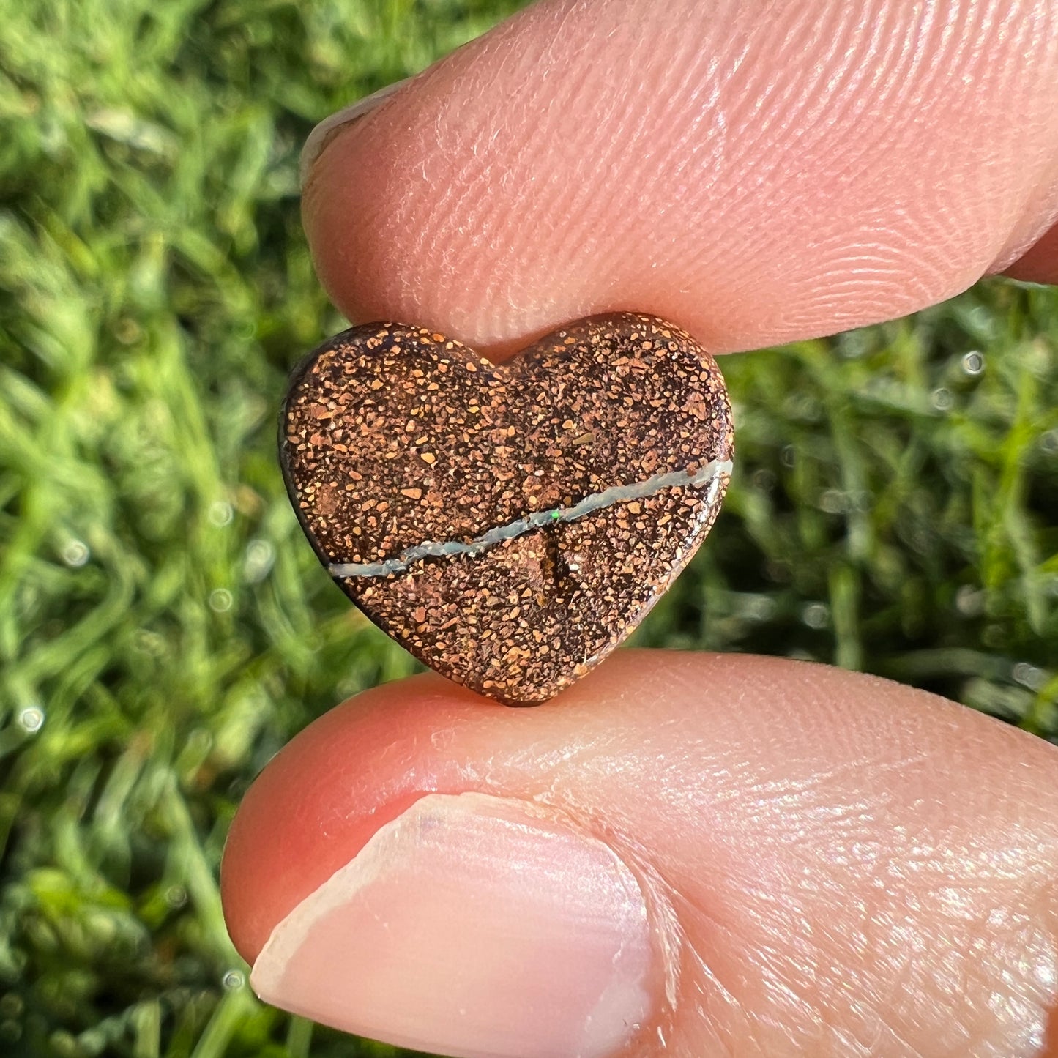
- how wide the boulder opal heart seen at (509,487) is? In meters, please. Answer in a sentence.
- For the boulder opal heart seen at (509,487), the width is 0.015m.
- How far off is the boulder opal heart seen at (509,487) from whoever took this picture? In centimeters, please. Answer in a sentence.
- The boulder opal heart seen at (509,487) appears at a camera distance of 5.8cm.
